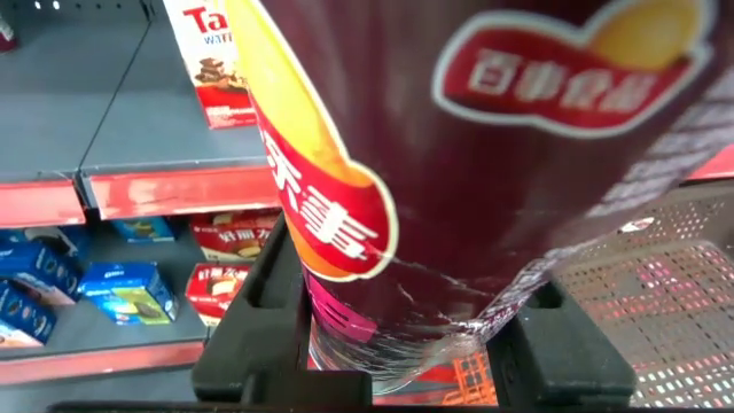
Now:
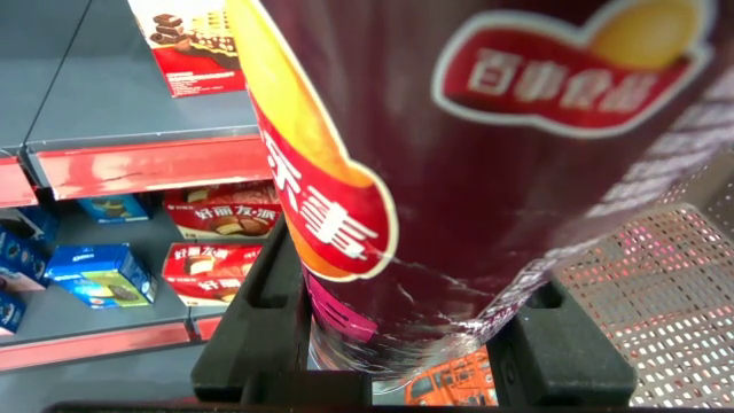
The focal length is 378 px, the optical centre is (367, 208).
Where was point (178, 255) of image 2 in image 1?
[201, 275]
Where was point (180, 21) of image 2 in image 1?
[222, 63]
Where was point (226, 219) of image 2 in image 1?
[248, 242]
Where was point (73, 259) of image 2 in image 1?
[105, 276]
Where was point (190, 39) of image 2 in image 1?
[229, 78]
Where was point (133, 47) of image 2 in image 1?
[177, 83]
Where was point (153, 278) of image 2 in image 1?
[175, 297]
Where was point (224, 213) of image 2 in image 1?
[246, 237]
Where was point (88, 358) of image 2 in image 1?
[110, 373]
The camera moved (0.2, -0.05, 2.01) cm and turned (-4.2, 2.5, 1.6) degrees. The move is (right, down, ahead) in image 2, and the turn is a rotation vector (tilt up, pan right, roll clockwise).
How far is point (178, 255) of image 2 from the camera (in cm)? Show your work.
Match in image 1: (201, 275)
Lens distortion: small
Without the rotation = (201, 275) rotated by (4.2, -2.5, -1.6) degrees = (184, 253)
Disparity in x = 184 - 178 = 6 px, too small to triangulate
Depth ~ 57.4 cm
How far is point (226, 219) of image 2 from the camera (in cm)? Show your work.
Match in image 1: (248, 242)
Lens distortion: small
Without the rotation = (248, 242) rotated by (4.2, -2.5, -1.6) degrees = (231, 218)
Disparity in x = 231 - 226 = 5 px, too small to triangulate
Depth ~ 66.8 cm
